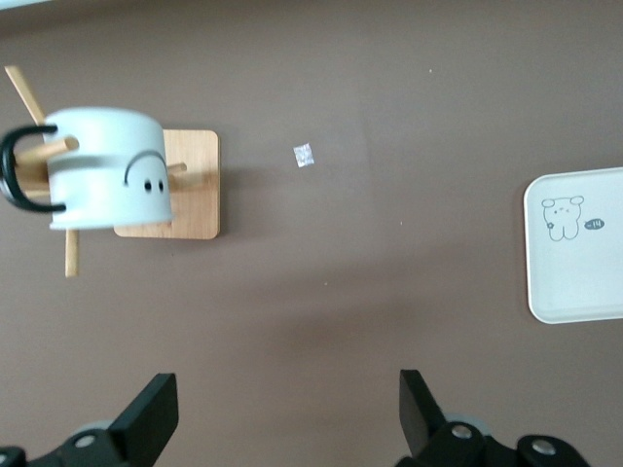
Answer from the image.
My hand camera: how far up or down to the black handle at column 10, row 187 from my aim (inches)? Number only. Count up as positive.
+3.5
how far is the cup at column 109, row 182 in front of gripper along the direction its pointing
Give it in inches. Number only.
4.8
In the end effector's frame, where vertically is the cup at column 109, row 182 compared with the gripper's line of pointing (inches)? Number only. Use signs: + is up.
+3.7
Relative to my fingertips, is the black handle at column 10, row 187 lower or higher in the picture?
higher
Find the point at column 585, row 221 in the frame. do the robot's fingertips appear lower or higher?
lower
